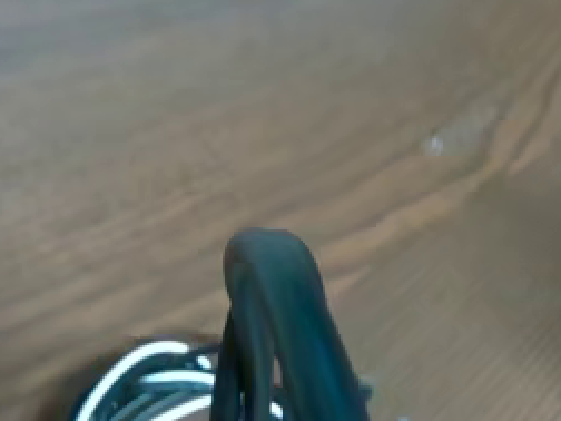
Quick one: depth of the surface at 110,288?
0.328 metres

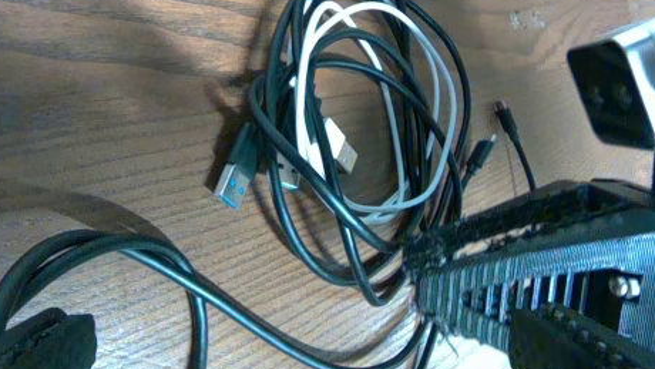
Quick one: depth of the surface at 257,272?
0.179 metres

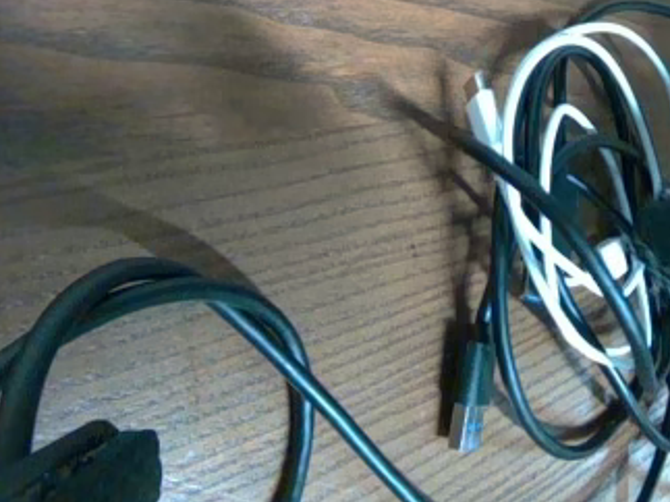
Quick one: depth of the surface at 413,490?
0.172 metres

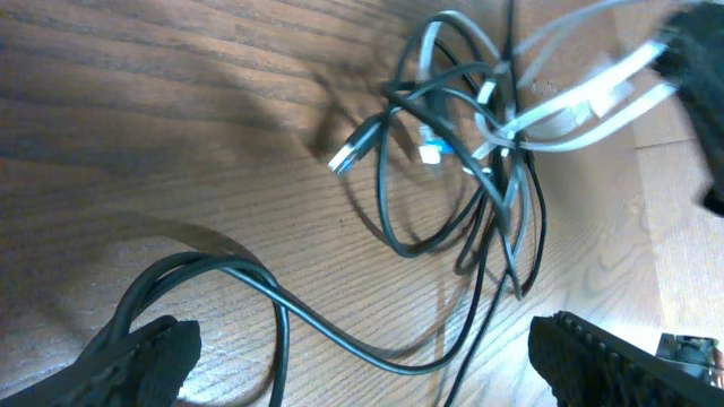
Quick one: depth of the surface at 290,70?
0.177 metres

